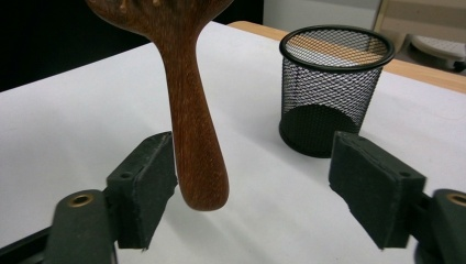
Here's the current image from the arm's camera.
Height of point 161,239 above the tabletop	0.0 cm
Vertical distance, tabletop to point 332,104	6.3 cm
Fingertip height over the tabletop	10.2 cm
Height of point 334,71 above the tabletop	9.4 cm
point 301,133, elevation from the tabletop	2.3 cm
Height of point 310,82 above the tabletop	8.1 cm
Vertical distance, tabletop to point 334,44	8.5 cm
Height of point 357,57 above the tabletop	7.9 cm
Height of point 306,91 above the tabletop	7.1 cm
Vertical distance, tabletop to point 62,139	0.0 cm
